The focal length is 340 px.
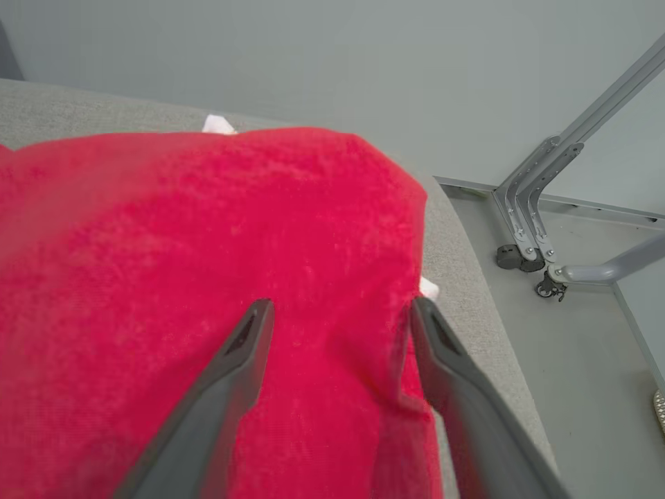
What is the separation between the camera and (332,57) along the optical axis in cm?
52.8

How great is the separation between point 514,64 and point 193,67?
0.517m

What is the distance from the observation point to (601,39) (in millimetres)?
527

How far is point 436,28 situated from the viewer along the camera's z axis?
1.635ft

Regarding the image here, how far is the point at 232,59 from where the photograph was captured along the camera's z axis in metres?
0.512

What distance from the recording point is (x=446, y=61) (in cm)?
54.7

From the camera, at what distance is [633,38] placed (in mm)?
530

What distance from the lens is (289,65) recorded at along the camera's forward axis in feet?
1.746

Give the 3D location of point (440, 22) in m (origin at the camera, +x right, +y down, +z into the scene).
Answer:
(0.159, -0.333, 0.492)

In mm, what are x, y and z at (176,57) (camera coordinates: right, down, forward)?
(-229, -282, 494)

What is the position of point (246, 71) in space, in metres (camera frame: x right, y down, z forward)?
(-0.135, -0.280, 0.534)

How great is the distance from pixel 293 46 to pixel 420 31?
0.191 m

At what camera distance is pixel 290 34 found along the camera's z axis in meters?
0.489

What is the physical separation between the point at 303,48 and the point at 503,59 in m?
0.325

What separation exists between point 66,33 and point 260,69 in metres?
0.259

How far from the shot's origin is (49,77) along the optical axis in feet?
1.585

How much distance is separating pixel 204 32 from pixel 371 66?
25.4 cm

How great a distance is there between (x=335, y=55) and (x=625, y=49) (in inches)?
19.31
